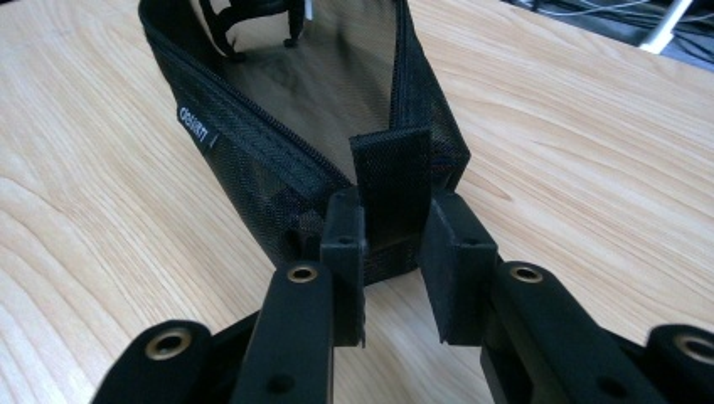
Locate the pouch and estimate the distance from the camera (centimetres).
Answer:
[320, 93], 23.0 centimetres
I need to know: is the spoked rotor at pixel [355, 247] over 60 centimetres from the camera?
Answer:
Not in the image.
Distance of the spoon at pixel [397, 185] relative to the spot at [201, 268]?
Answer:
No spoon in view.
